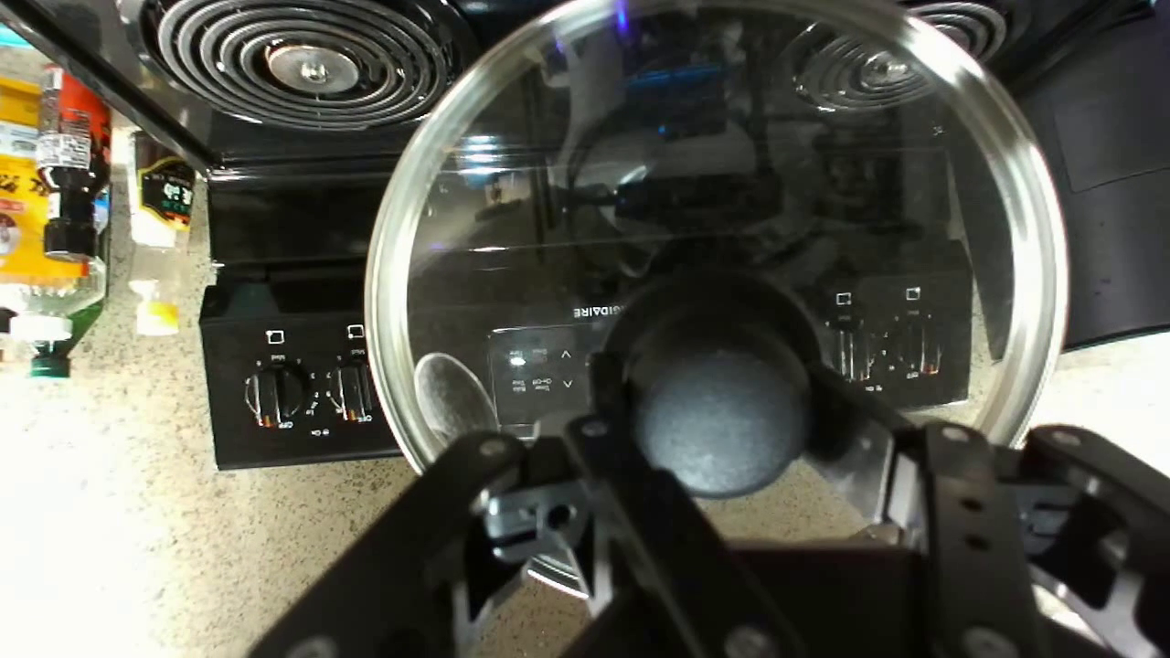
Ranking the objects by how close they appear to the image's bottom edge, closest first, does the yellow packet at <26, 268> rank above the knob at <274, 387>? Answer: no
Suppose the knob stays put and the yellow packet at <26, 268> is blown toward it. Would the yellow packet at <26, 268> drift to the right in the photo? Answer: yes
Hauling the knob over to the yellow packet at <26, 268>, which side of the knob is the trailing side, right or left? Answer: right
After mirroring the image left-to-right, which would appear higher, the yellow packet at <26, 268> or the knob? Answer: the yellow packet
